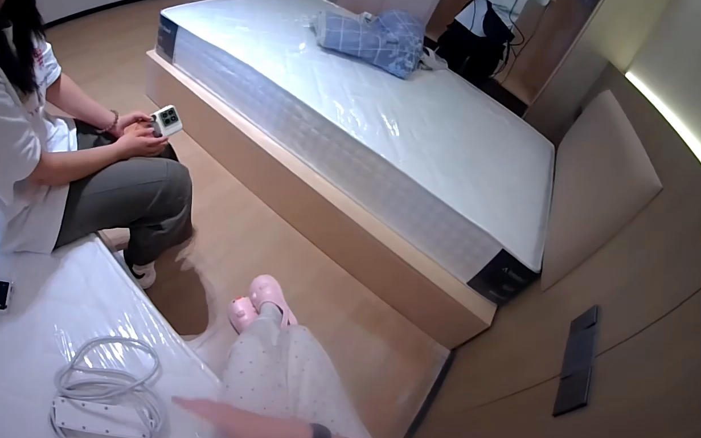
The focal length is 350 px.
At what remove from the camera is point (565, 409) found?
480 millimetres

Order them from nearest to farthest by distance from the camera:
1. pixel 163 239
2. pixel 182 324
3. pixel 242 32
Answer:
pixel 163 239 → pixel 182 324 → pixel 242 32

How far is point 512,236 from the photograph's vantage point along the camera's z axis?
1065 millimetres

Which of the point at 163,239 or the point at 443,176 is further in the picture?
the point at 443,176

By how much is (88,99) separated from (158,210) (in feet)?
1.226

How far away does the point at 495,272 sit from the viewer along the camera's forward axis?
3.569 ft

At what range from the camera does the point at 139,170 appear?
650 millimetres

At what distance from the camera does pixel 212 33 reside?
50.95 inches

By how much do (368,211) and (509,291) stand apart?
56.4 cm

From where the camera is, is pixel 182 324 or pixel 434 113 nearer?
pixel 182 324

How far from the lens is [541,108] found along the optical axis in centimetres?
189.6

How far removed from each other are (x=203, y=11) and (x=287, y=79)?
70.2 centimetres

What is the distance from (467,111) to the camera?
4.897 feet

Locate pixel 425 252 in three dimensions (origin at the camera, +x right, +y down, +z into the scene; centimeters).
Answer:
(25.4, 11.5, 117.2)

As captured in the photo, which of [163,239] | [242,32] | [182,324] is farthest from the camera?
[242,32]

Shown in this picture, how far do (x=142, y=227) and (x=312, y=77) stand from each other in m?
0.843

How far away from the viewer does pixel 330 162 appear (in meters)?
1.221

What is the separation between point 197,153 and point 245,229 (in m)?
0.492

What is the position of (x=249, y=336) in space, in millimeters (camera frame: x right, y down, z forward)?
(-178, 210, 581)

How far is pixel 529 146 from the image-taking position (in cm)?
151.6

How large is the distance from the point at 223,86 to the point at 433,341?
4.404 feet

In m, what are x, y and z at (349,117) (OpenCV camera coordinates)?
(-0.004, -0.345, 1.157)

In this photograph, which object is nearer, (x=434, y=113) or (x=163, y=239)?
(x=163, y=239)
